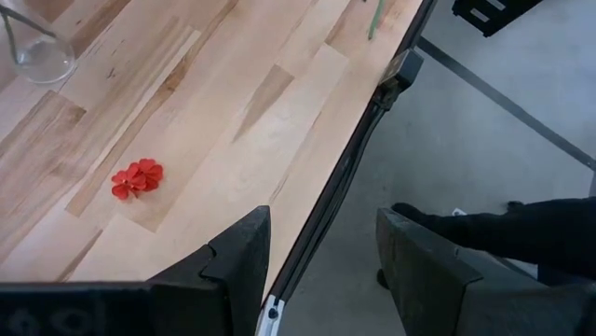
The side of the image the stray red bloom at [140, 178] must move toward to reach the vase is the left.
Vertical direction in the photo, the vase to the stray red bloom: down.
